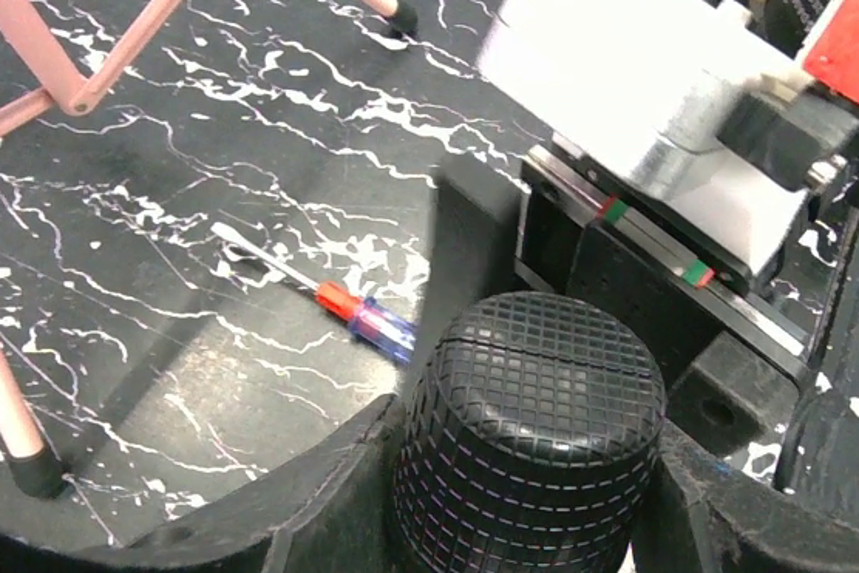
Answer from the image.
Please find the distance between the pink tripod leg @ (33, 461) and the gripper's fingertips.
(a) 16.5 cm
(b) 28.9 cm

(b) 28.9 cm

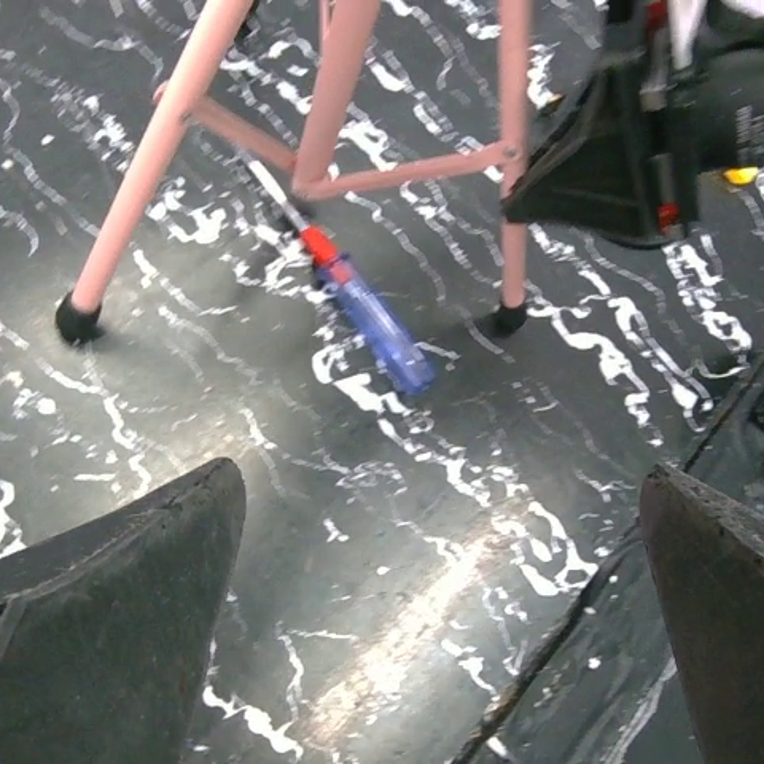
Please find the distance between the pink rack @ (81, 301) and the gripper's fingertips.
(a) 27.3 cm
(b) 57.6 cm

(a) 27.3 cm

